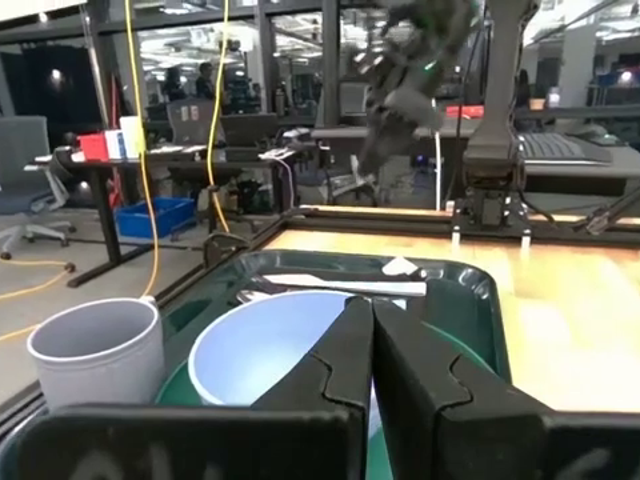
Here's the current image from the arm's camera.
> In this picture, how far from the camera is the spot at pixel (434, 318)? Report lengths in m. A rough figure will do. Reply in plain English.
0.5 meters.
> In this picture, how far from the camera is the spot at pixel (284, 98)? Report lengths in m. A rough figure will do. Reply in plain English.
3.7 meters.
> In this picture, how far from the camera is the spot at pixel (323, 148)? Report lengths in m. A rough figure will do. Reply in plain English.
1.2 meters.
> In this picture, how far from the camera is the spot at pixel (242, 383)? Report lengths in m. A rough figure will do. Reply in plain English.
0.3 meters.
